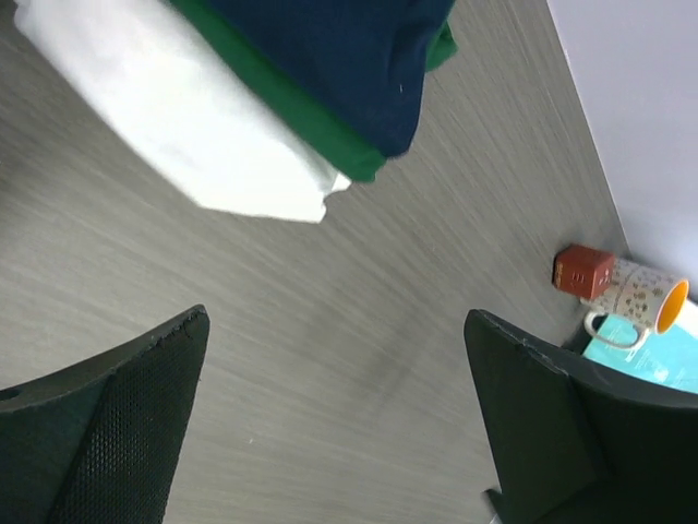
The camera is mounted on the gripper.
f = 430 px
The white cloth seen at (x=185, y=120) sits 165 millimetres from the gripper's fingertips.
The green shirt seen at (x=347, y=151) appears at a camera distance of 279 millimetres.
Projected onto the approach axis, the distance from the fingertips to the navy shirt seen at (x=338, y=55) comes to 158 millimetres.
